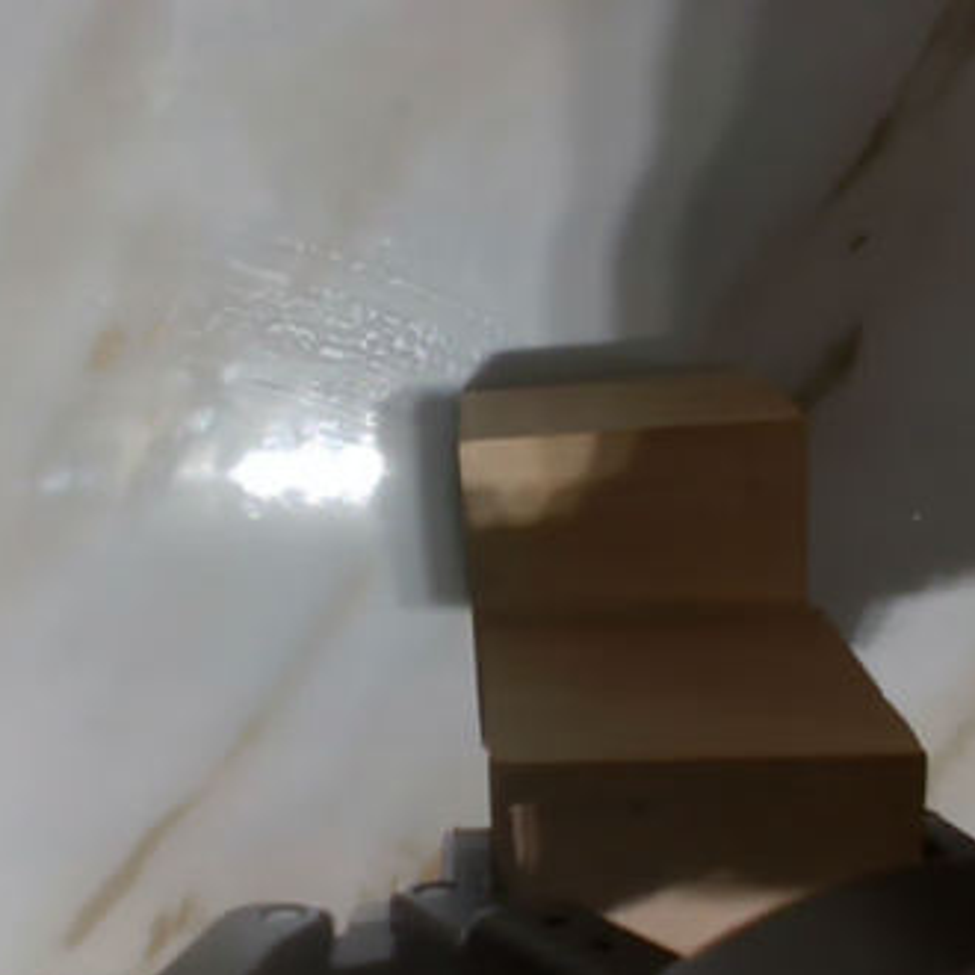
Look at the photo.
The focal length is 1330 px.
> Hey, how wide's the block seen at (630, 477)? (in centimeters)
It's about 5.9 cm across.
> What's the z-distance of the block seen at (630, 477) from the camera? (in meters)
Estimated at 0.230 m.
